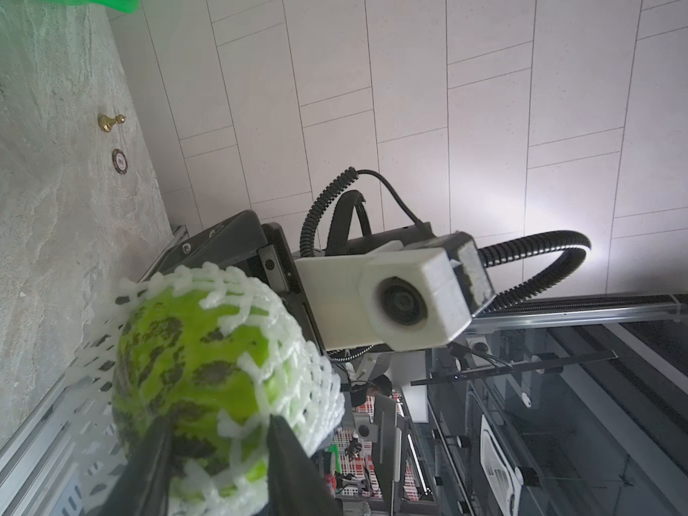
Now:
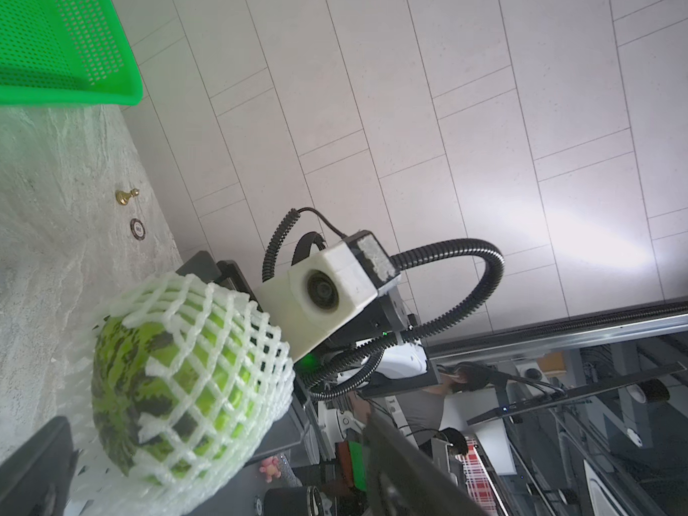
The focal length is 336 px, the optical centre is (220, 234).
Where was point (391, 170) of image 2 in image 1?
[390, 136]
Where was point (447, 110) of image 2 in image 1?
[459, 80]
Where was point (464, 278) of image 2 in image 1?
hidden
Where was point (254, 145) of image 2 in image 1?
[254, 87]
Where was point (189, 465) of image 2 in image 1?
moved
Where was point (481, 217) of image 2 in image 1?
[466, 198]
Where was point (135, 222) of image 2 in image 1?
[117, 153]
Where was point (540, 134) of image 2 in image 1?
[541, 121]
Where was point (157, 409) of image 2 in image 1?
moved
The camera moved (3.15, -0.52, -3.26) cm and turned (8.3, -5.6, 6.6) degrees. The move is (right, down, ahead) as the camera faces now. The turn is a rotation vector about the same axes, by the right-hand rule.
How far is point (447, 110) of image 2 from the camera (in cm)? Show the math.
Match in image 1: (459, 80)
Lens distortion: small, but non-square pixels can throw off triangulation
Depth by eye ≈ 57.8 cm
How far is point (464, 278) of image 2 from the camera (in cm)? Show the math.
Match in image 1: hidden, so can't triangulate
Depth by eye ≈ 65.7 cm
